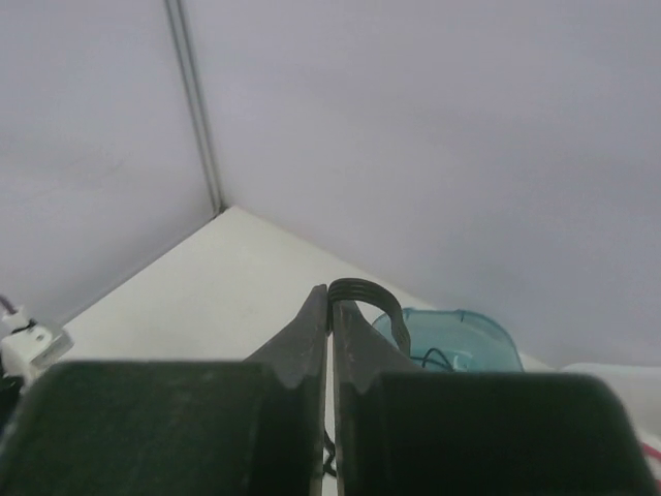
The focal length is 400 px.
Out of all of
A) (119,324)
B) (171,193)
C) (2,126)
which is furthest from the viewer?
(171,193)

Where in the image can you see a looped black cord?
(367, 295)

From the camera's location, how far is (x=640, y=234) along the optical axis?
0.525m

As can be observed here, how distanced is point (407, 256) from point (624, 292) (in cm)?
35.8

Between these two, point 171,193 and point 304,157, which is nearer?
point 304,157

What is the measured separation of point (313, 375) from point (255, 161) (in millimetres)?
891

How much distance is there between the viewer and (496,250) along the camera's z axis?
26.49 inches

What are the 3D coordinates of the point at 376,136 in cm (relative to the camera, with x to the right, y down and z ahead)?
(7.6, -19.7, 68.2)

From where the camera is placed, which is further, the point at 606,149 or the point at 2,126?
the point at 2,126

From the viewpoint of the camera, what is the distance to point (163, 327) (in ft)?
2.607

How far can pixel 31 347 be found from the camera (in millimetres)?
404

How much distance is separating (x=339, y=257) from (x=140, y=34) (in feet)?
1.943

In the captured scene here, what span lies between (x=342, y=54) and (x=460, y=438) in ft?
2.241

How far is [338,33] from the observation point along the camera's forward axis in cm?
61.3

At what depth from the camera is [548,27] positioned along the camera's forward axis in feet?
1.501

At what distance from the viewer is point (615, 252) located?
55.9cm

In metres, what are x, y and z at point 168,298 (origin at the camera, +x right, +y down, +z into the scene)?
(-0.344, 0.095, 0.848)

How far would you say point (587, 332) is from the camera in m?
0.661
